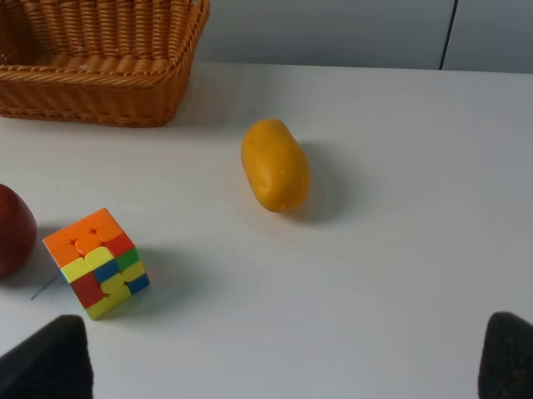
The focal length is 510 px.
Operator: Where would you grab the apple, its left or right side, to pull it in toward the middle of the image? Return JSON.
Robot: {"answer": "right"}
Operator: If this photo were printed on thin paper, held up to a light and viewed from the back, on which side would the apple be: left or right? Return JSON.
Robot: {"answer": "right"}
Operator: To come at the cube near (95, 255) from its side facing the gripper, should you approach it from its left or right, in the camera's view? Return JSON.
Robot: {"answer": "right"}
